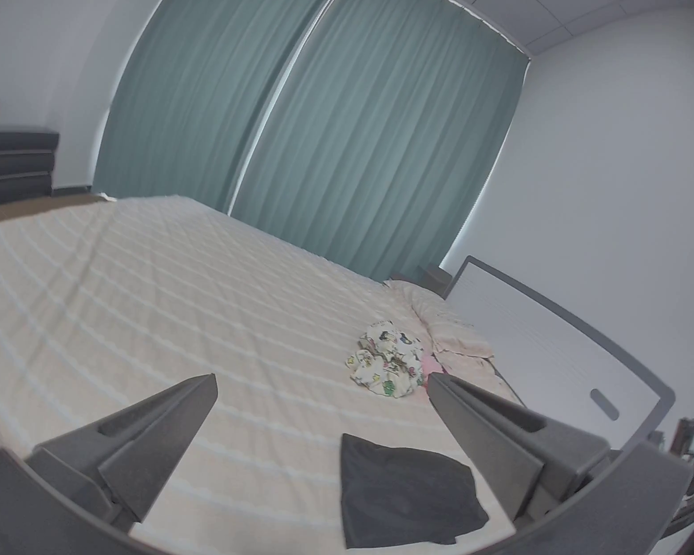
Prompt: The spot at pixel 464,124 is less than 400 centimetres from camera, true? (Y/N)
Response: Y

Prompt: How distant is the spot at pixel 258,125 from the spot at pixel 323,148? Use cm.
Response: about 51.4 centimetres

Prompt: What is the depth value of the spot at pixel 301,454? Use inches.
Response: about 13.2 inches

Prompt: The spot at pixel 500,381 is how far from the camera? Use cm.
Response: about 96.2 centimetres

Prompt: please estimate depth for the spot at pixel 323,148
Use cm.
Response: about 153.3 centimetres

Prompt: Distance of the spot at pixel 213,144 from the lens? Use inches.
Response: about 55.6 inches

